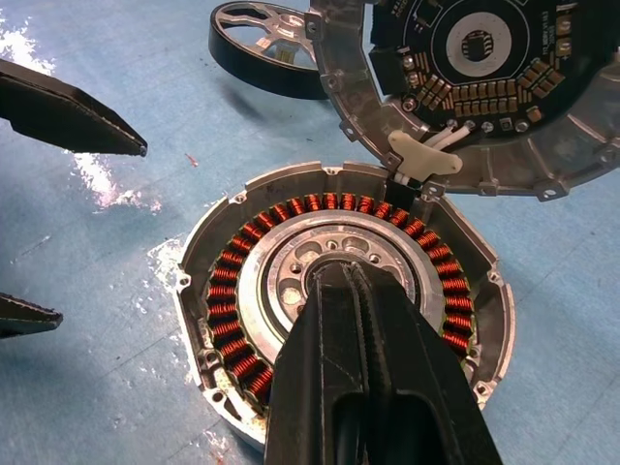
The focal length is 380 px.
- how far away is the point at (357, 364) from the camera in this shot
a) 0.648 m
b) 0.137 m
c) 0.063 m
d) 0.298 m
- c) 0.063 m
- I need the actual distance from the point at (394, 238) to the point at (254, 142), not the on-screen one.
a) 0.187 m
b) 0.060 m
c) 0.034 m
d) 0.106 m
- d) 0.106 m
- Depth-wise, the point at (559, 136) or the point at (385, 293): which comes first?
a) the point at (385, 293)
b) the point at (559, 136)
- a) the point at (385, 293)
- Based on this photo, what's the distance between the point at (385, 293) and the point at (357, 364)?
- 0.020 m
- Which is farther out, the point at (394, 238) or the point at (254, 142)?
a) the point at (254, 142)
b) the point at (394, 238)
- a) the point at (254, 142)
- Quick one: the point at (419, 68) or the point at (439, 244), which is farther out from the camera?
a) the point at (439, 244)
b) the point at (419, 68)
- a) the point at (439, 244)
